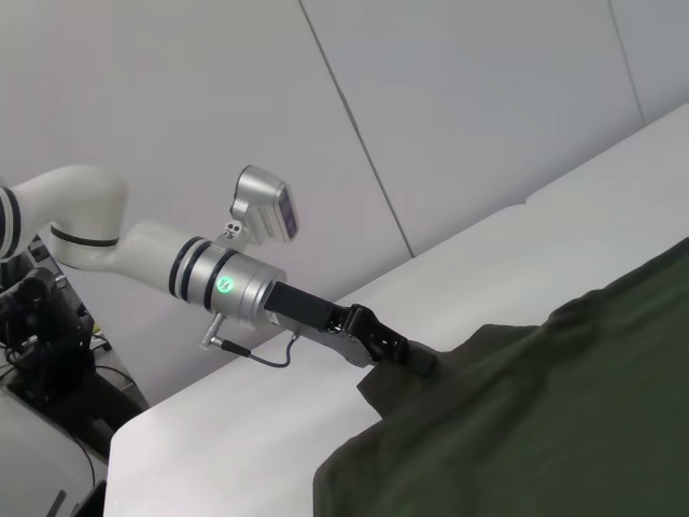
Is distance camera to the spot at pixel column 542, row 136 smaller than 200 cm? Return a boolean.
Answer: True
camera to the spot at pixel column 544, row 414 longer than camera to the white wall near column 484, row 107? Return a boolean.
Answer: False
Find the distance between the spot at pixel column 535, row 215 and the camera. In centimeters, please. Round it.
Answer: 81 cm
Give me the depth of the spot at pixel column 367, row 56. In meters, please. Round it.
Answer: 0.81 m
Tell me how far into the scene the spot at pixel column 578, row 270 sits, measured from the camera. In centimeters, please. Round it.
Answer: 64 cm
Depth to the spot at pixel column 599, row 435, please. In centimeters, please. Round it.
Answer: 42 cm
